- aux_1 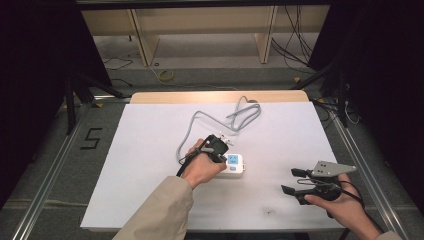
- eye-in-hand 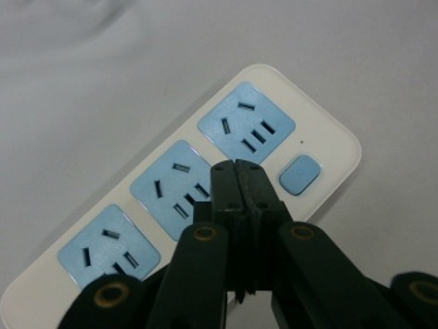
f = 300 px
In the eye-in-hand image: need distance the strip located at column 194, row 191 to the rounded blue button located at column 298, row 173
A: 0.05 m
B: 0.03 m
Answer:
A: 0.05 m
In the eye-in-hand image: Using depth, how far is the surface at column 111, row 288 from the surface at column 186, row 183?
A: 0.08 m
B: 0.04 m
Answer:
A: 0.08 m
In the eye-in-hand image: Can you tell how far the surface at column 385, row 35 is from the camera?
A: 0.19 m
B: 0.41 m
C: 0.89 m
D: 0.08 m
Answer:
A: 0.19 m
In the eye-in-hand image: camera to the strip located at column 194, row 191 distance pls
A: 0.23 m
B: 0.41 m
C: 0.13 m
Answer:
C: 0.13 m
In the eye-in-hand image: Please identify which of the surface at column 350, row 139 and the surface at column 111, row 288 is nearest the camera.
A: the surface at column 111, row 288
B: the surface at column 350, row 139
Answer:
A: the surface at column 111, row 288
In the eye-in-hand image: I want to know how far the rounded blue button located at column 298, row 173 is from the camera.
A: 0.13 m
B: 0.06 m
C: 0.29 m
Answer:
A: 0.13 m
